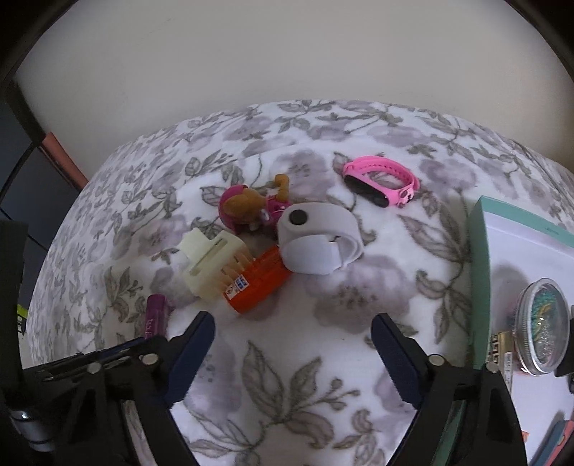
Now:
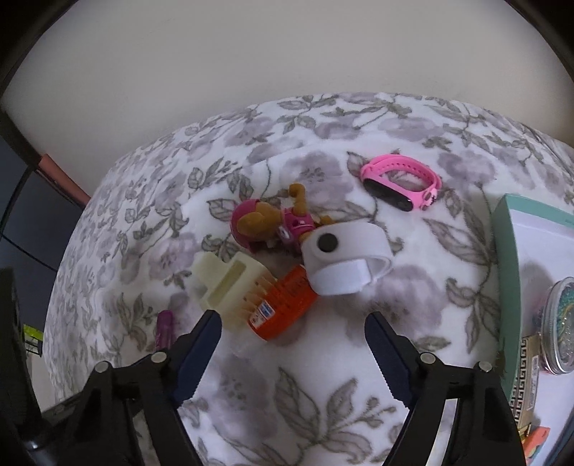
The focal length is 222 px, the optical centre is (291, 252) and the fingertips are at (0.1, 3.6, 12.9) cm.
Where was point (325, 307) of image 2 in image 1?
[296, 285]
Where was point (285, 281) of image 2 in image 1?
[262, 259]
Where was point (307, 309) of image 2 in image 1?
[279, 285]
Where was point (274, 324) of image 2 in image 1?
[248, 298]
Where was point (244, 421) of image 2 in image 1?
[210, 394]
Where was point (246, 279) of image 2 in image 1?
[225, 253]
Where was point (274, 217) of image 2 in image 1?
[258, 201]
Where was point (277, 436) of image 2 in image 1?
[240, 411]
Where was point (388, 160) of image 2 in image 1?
[370, 161]
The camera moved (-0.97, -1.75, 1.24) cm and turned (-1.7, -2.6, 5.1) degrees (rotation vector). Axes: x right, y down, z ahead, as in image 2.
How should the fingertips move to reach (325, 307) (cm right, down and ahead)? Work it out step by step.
Same point in image 1: (296, 285)
Lens distortion: small
With the camera's turn undone = (296, 285) rotated by (1.7, 2.6, -5.1) degrees = (309, 277)
Parallax in y = 277 - 307 = -30 px
Pixels from centre = 277 - 252 = 25 px
Depth = (focal length * move down - pixels from centre * move ahead) / parallax = (222 * (-1.75) - 25 * 1.24) / (-30) = (-388.5 - 31) / (-30) = -419.5 / (-30) = 14.0 cm
Right of the camera = (x - centre x) * depth / focal length = (325 - 291) * 14.0 / 222 = 2.1 cm
Down from the camera = (y - centre y) * depth / focal length = (307 - 252) * 14.0 / 222 = 3.5 cm
Offset = (right, down, depth) - fingertips = (2.1, 3.5, 14.0) - (0.1, 3.6, 12.9) = (2.0, -0.1, 1.1) cm
Would closing now pinch that exact spot? maybe
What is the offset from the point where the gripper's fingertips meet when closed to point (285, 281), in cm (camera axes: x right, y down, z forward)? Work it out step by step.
Same point in image 1: (262, 259)
Lens distortion: small
With the camera's turn undone = (262, 259) rotated by (1.7, 2.6, -5.1) degrees = (273, 254)
Parallax in y = 254 - 281 = -27 px
Pixels from centre = 254 - 252 = 2 px
Depth = (focal length * move down - pixels from centre * move ahead) / parallax = (222 * (-1.75) - 2 * 1.24) / (-27) = (-388.5 - 2.48) / (-27) = -390.98 / (-27) = 14.5 cm
Right of the camera = (x - centre x) * depth / focal length = (285 - 291) * 14.5 / 222 = -0.4 cm
Down from the camera = (y - centre y) * depth / focal length = (281 - 252) * 14.5 / 222 = 1.9 cm
Offset = (right, down, depth) - fingertips = (-0.4, 1.9, 14.5) - (0.1, 3.6, 12.9) = (-0.5, -1.7, 1.6) cm
Would closing now pinch that exact spot? no
